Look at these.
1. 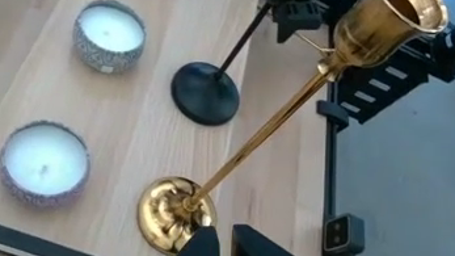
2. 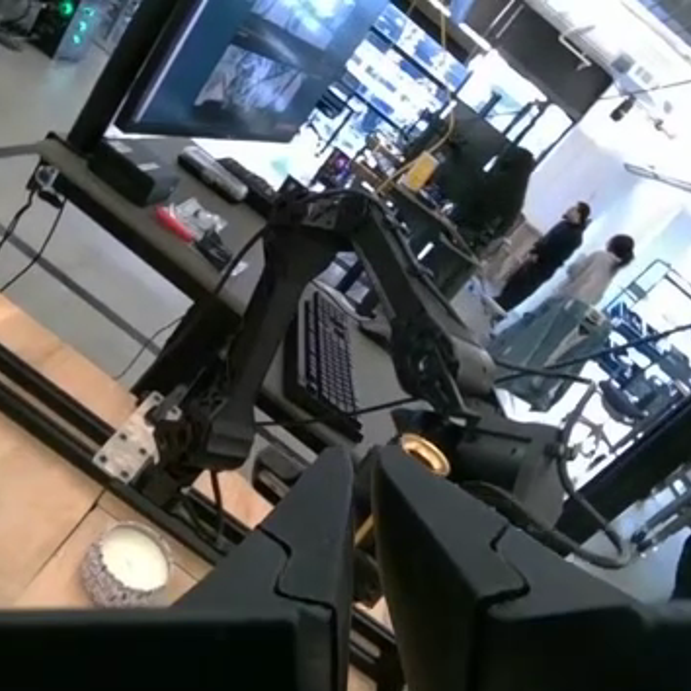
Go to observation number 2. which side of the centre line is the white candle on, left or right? left
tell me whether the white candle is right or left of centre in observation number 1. left
